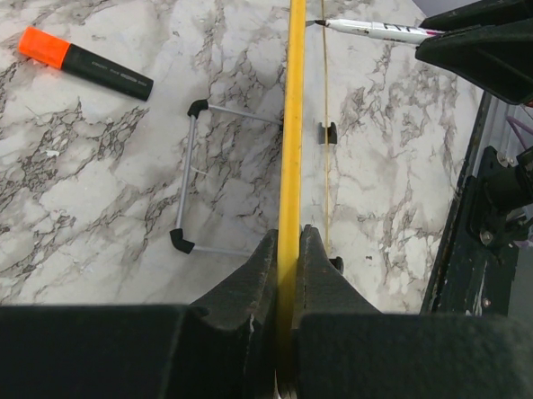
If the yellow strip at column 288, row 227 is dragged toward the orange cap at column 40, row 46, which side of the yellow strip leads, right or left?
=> Left
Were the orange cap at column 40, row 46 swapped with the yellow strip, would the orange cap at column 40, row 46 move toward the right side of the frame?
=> Yes
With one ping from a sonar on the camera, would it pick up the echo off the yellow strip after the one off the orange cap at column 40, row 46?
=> No
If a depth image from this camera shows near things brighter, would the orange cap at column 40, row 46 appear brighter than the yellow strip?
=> No
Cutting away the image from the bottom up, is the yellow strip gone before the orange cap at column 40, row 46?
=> Yes
